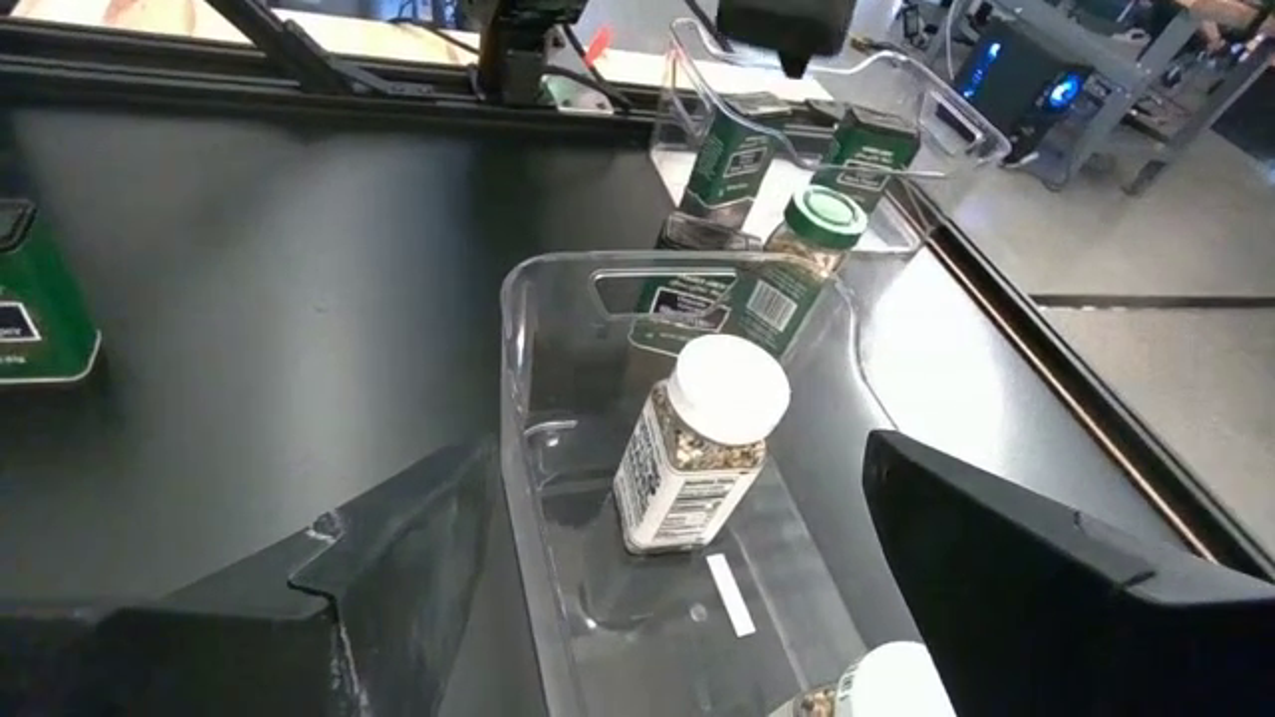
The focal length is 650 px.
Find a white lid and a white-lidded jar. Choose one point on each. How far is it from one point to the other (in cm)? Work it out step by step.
White lid: pixel (728, 381), depth ~ 24.6 cm
White-lidded jar: pixel (692, 461), depth ~ 24.9 cm
Offset in the image plane ~ 3.3 cm
Depth offset = 24.9 - 24.6 = 0.3 cm
Distance = sqrt(offset in the image plane**2 + depth offset**2) = sqrt(3.3**2 + 0.3**2) = 3.3 cm
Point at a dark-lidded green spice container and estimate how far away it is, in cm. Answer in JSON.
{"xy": [50, 339], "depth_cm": 28.0}
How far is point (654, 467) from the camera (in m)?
0.265
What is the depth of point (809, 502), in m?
0.344
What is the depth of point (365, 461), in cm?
31.0
